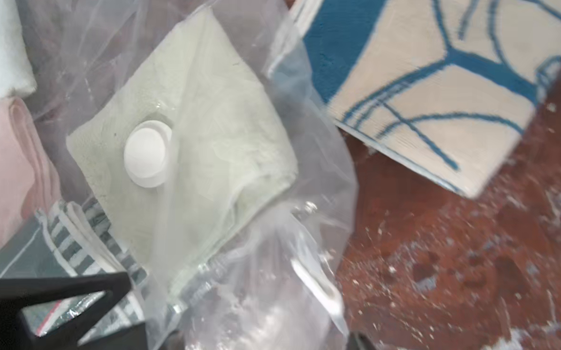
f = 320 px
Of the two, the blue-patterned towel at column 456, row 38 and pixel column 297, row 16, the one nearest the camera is the blue-patterned towel at column 456, row 38.
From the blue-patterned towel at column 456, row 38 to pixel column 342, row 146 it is 10.9 cm.
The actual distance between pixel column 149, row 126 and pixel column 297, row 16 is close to 16.0 cm.
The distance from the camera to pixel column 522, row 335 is 24.0 cm.
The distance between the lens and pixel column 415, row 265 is 25.8 cm.
